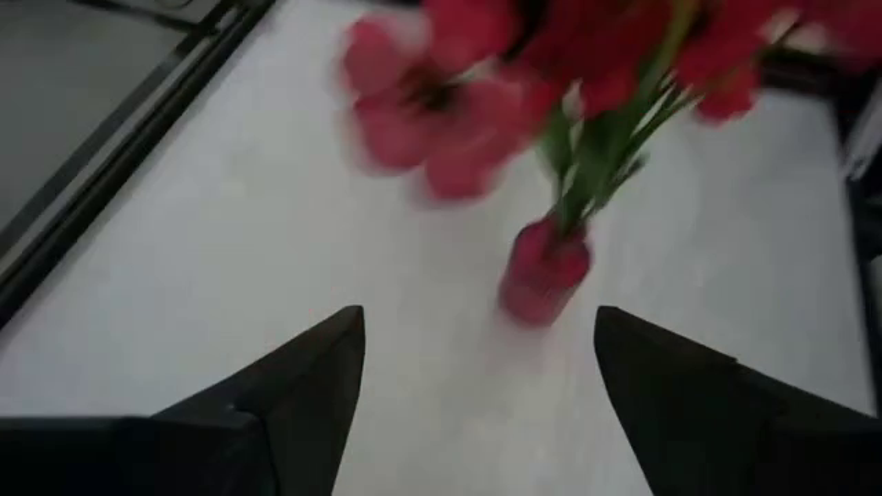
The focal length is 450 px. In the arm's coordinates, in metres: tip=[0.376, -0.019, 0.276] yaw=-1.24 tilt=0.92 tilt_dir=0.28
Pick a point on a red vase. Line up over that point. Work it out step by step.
Red vase: at (549, 261)
Spot straight below the gripper: (435, 468)
Error right in the image ~ 0.073 m
Error up in the image ~ 0.121 m
Image right, in the arm's axes = (cos(yaw), sin(yaw)) = (cos(-1.24), sin(-1.24)) = (0.325, -0.946)
Image up, in the arm's axes = (-sin(yaw), cos(yaw)) = (0.946, 0.325)
Move = error right * image right + error up * image up = 0.073 * (0.325, -0.946) + 0.121 * (0.946, 0.325) = (0.138, -0.030) m
New position = tip + move = (0.376, -0.019) + (0.138, -0.030) = (0.514, -0.049) m
Length of the move = sqrt(0.138**2 + (-0.030)**2) = 0.141 m
Lined up to begin with (within 0.02 m)? 0.141 >= 0.02, so no
